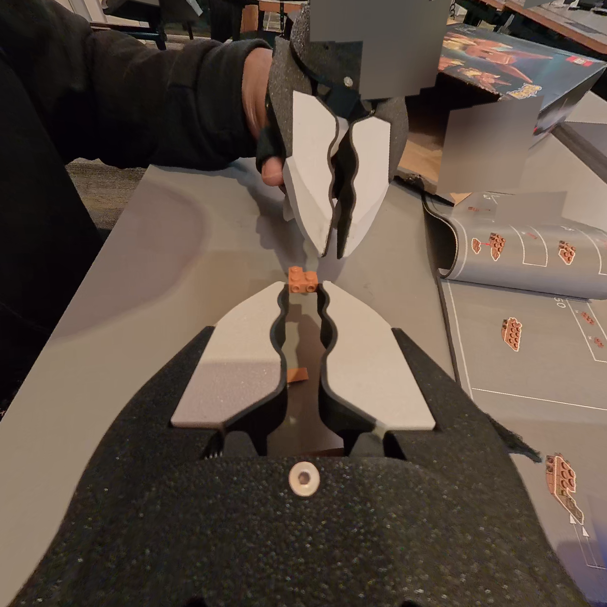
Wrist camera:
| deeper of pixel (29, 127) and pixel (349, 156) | pixel (29, 127) |
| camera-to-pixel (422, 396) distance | 7.1 centimeters |
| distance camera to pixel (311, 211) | 14.3 centimeters |
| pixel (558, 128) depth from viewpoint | 40.7 centimeters |
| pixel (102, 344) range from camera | 17.4 centimeters |
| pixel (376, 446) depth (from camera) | 5.8 centimeters |
